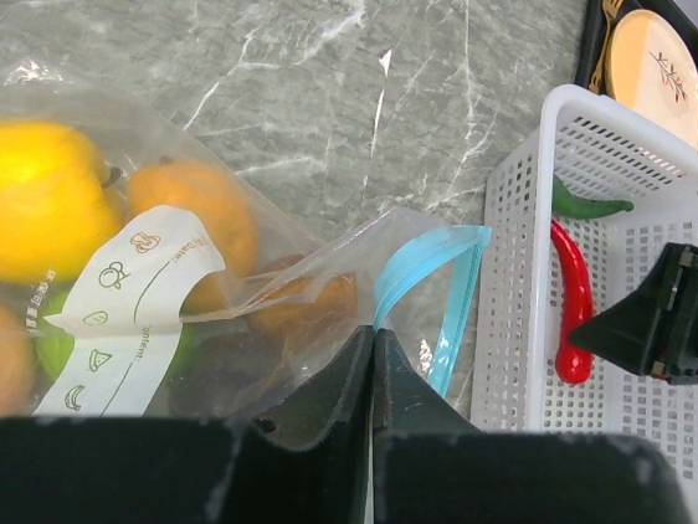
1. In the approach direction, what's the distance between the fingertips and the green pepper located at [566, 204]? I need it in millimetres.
269mm
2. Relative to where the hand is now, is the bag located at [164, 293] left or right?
left
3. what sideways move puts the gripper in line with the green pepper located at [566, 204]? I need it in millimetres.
164mm to the right
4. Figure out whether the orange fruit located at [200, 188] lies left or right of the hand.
left
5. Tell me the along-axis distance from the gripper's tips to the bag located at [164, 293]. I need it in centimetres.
6.2cm
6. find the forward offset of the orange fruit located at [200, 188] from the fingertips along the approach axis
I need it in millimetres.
148mm
